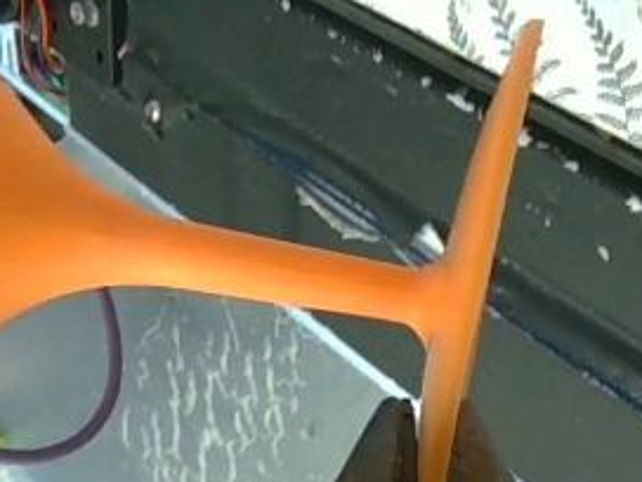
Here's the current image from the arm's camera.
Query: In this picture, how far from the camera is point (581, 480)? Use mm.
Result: 324 mm
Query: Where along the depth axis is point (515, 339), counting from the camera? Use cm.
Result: 33.0 cm
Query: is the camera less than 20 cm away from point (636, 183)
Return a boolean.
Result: false
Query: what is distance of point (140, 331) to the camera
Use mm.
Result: 553 mm
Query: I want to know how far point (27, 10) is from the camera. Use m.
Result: 0.515 m
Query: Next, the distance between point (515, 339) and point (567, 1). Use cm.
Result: 11.0 cm
